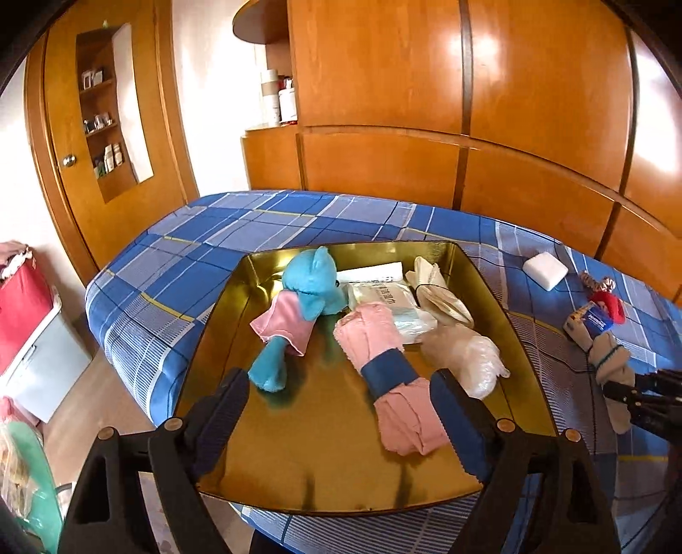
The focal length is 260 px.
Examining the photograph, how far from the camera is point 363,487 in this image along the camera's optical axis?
0.157 meters

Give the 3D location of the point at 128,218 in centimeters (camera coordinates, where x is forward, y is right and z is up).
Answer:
(113.4, -125.7, 47.1)

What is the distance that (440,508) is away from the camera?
13.4 cm

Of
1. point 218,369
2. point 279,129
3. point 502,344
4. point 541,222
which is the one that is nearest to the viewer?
point 502,344

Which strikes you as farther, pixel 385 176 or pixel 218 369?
pixel 385 176

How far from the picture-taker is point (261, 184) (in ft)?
2.423

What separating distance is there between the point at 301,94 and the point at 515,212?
550 millimetres

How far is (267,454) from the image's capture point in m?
0.181

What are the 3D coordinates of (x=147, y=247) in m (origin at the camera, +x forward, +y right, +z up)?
(0.484, -0.447, 0.115)

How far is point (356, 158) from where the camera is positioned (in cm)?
53.8

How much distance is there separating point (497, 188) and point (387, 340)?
1.490 ft

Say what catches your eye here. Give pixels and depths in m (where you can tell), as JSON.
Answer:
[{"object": "clear plastic bag", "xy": [464, 353]}, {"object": "teal plush toy", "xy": [313, 285], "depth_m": 0.244}, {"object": "red bin", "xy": [21, 298]}, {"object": "gold-lined box", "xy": [299, 469], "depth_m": 0.171}, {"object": "pink rolled towel", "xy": [384, 362], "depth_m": 0.186}]

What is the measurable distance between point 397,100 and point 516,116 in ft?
0.797

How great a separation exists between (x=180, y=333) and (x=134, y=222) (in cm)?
148.1

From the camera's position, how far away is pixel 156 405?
0.222m

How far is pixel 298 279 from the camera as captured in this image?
0.248m

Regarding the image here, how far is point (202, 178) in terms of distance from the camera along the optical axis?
1487mm

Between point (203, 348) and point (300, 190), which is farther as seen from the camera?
point (300, 190)
